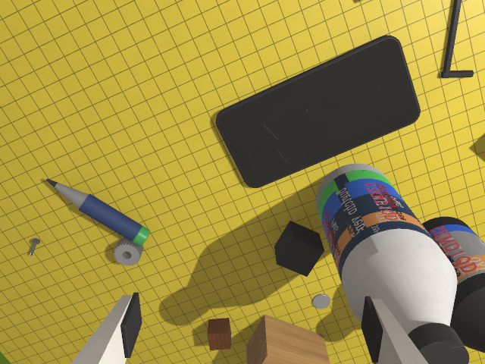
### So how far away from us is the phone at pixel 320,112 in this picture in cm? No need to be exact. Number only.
36

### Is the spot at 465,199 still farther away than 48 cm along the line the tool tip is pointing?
No

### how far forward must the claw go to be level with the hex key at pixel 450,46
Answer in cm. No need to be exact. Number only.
25

